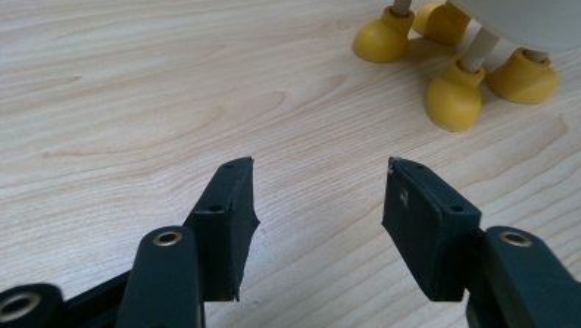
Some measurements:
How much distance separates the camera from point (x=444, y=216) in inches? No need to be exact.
3

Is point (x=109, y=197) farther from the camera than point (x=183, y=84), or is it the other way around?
point (x=183, y=84)

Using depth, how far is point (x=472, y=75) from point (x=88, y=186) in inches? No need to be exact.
9

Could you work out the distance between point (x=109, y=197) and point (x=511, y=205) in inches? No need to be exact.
9

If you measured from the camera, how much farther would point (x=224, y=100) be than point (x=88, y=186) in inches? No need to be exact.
2

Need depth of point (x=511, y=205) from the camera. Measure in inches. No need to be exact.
7

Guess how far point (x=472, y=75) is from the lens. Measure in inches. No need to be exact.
8

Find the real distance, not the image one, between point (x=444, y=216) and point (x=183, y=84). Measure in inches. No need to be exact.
7

